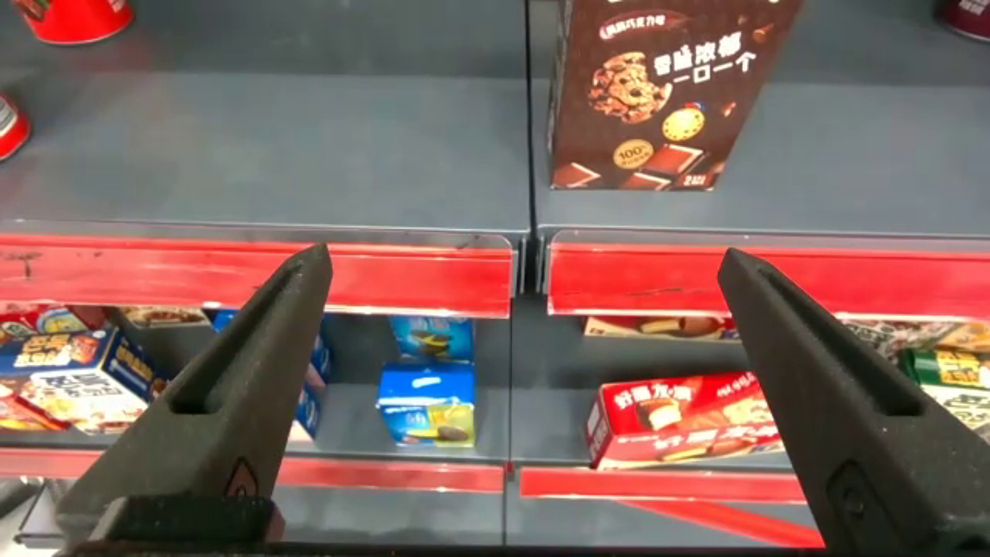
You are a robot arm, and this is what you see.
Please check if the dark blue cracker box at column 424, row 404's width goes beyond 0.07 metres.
Yes
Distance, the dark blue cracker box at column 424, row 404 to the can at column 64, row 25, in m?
0.402
